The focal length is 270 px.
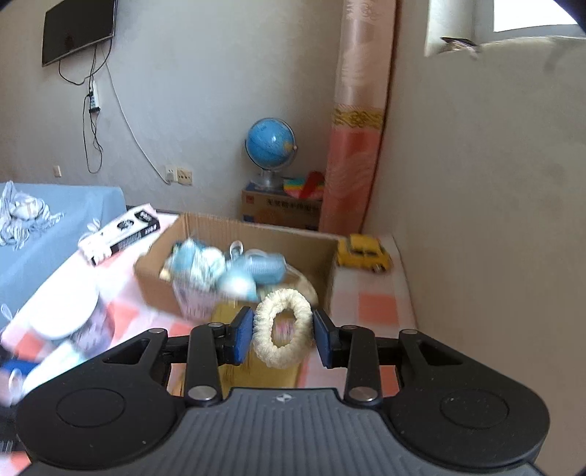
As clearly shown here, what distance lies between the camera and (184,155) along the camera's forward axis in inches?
49.68

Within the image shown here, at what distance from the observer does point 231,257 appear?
1.183 ft

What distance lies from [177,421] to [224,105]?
1.29 meters

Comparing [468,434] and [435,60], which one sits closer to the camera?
[468,434]

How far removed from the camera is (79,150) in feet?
4.24

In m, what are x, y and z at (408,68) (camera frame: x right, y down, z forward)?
(0.280, -0.418, 0.475)

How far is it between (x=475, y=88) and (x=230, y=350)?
347 millimetres

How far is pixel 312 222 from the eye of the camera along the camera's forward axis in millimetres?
1078

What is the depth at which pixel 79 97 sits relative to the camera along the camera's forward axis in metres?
1.08

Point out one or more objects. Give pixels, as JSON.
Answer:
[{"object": "cream fluffy hair ring", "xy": [283, 327]}]

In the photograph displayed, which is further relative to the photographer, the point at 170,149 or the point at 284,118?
the point at 170,149

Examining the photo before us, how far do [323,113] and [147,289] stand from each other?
1.05 m

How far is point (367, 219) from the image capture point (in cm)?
83.9

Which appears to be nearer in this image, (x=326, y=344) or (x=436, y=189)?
(x=326, y=344)

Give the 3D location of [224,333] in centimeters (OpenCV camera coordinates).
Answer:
(-2.4, 3.1, 9.9)

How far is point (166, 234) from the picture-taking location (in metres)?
0.34

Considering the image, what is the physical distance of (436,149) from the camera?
1.112 feet

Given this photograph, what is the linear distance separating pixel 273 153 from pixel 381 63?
0.54 m
